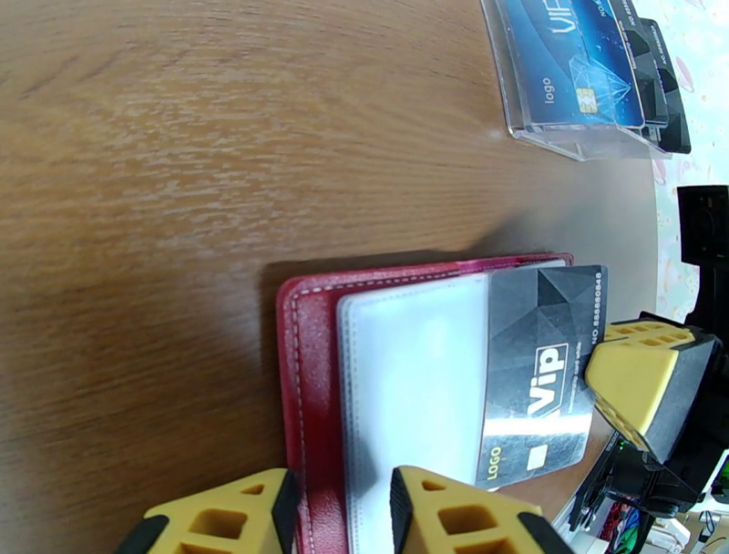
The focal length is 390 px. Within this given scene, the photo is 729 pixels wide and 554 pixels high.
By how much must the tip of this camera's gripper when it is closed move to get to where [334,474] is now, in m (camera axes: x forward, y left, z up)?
(0.004, 0.006, -0.001)

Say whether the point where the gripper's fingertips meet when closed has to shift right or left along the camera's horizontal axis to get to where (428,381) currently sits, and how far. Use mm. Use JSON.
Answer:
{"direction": "right", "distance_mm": 20}

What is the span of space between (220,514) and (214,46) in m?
0.101

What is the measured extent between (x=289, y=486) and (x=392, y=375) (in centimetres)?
3.9

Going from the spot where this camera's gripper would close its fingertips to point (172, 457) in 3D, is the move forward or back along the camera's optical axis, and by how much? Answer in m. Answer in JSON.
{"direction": "back", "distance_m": 0.018}

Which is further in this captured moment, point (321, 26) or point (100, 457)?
point (321, 26)

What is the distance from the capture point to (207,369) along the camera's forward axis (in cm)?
7.7

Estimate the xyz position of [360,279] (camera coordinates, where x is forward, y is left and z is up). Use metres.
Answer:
(0.093, -0.003, 0.002)

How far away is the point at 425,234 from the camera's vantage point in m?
0.110

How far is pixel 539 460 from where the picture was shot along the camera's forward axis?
0.124 m

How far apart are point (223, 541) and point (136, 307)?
0.157 feet

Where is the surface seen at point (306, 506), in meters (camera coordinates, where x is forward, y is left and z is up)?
(0.091, 0.011, -0.059)

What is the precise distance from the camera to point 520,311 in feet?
0.374

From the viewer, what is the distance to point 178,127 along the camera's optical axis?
0.068 m

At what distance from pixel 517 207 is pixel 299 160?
0.095 meters

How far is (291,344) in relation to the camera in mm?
85

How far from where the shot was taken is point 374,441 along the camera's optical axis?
0.322 feet

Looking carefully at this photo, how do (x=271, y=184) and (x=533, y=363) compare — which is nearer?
(x=271, y=184)

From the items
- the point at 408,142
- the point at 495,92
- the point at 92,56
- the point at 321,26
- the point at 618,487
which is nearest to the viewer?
the point at 92,56

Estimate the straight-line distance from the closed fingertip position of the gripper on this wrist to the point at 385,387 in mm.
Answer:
25

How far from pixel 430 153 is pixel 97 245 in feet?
0.304

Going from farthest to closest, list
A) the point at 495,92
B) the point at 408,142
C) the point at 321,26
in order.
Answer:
the point at 495,92 > the point at 408,142 > the point at 321,26

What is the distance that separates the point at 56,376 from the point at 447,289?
99 mm

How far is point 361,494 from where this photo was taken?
0.098 metres

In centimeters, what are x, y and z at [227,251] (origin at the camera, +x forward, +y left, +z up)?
(7.8, 2.5, 0.7)

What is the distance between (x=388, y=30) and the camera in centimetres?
9.6

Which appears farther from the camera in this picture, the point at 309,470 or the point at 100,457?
the point at 309,470
